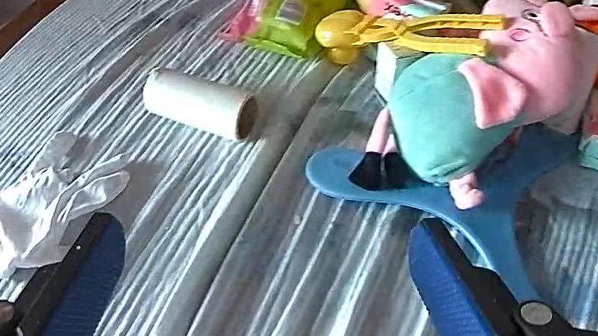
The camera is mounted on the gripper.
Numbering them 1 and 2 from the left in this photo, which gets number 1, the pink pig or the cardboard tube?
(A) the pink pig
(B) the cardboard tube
B
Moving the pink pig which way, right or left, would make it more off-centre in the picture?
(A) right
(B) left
A
